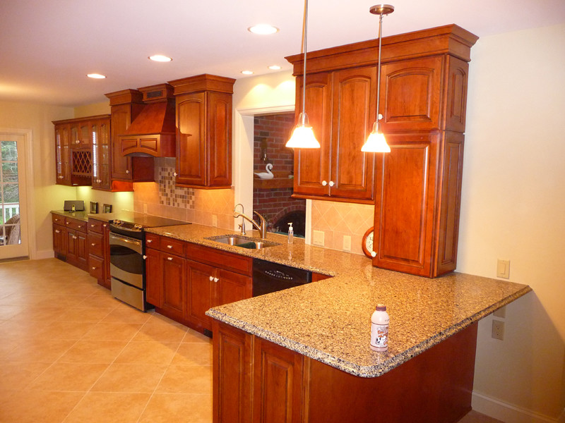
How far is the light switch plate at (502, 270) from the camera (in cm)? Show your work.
Edge pixels: (503, 259), (503, 278)
Real span ≈ 12.0 cm
Apparent span = 278 - 259 = 19 px
Focal length ≈ 440 px
Depth = focal length · real span / apparent span = 440 · 12.0 / 19 = 277.9 cm
